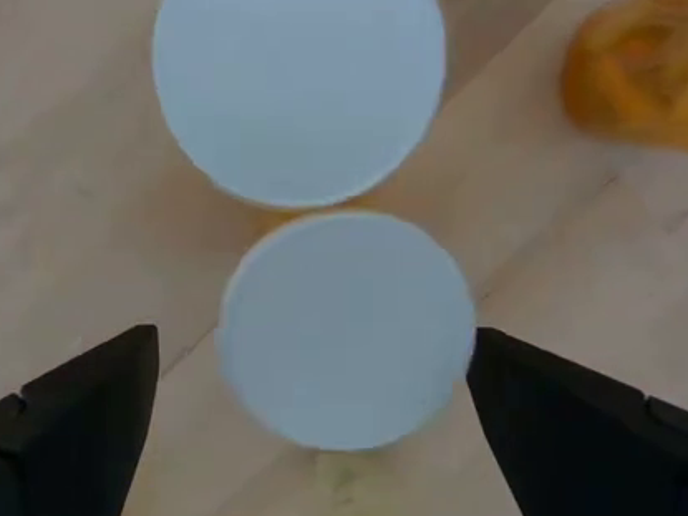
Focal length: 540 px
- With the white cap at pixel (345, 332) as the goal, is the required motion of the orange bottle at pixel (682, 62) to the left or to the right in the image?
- left
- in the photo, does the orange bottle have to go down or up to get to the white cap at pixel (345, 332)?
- down
